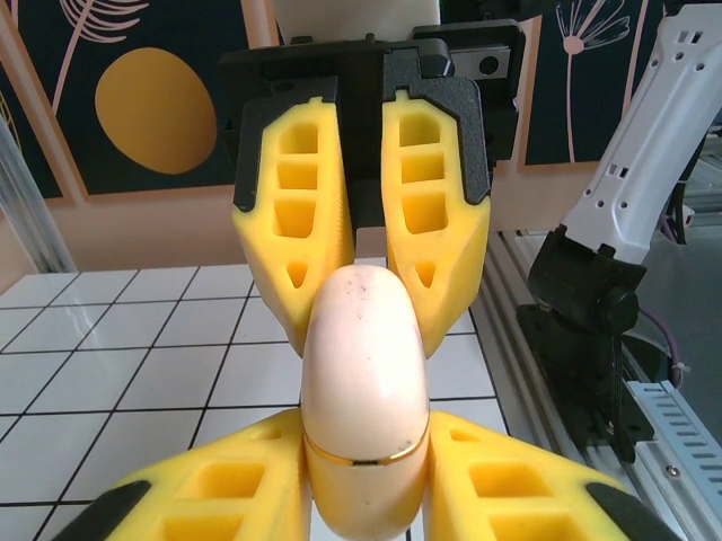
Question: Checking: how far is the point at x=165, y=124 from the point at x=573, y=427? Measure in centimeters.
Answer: 66.2 cm.

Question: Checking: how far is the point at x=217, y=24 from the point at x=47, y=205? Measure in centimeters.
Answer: 41.9 cm.

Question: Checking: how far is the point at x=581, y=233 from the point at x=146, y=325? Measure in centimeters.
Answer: 52.9 cm.

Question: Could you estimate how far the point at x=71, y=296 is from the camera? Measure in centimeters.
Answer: 66.5 cm.

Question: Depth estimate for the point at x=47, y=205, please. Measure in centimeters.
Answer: 73.4 cm.

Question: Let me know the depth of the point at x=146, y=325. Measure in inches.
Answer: 23.3 in.

